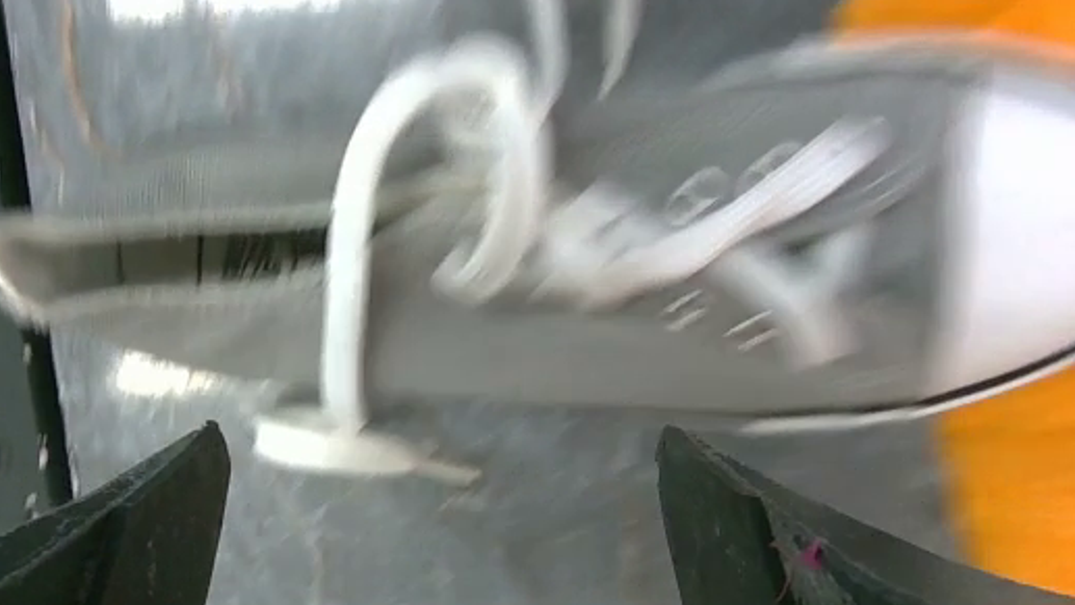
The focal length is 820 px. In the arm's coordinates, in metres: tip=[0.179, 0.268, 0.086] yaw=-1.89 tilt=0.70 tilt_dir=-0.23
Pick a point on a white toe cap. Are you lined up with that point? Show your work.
White toe cap: at (1034, 227)
Spot straight below the gripper: (455, 399)
Gap right in the image: about 0.120 m
Gap up in the image: about 0.040 m
Image right, in the arm's axes = (cos(yaw), sin(yaw)) = (cos(-1.89), sin(-1.89)) = (-0.314, -0.949)
Image up, in the arm's axes = (-sin(yaw), cos(yaw)) = (0.949, -0.314)
Move = gap right * image right + gap up * image up = 0.120 * (-0.314, -0.949) + 0.040 * (0.949, -0.314) = (0.000, -0.126) m
New position = tip + move = (0.179, 0.268) + (0.000, -0.126) = (0.179, 0.142) m
Length of the move = sqrt(0.000^2 + (-0.126)^2) = 0.126 m
Lined up (within 0.02 m)? 0.126 >= 0.02, so no
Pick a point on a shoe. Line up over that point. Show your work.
Shoe: at (822, 238)
Spot straight below the gripper: (455, 399)
Gap right in the image: about 0.077 m
Gap up in the image: about 0.037 m
Image right, in the arm's axes = (cos(yaw), sin(yaw)) = (cos(-1.89), sin(-1.89)) = (-0.314, -0.949)
Image up, in the arm's axes = (-sin(yaw), cos(yaw)) = (0.949, -0.314)
Move = gap right * image right + gap up * image up = 0.077 * (-0.314, -0.949) + 0.037 * (0.949, -0.314) = (0.011, -0.085) m
New position = tip + move = (0.179, 0.268) + (0.011, -0.085) = (0.190, 0.183) m
Length of the move = sqrt(0.011^2 + (-0.085)^2) = 0.086 m
Already lined up (within 0.02 m)? 0.086 >= 0.02, so no
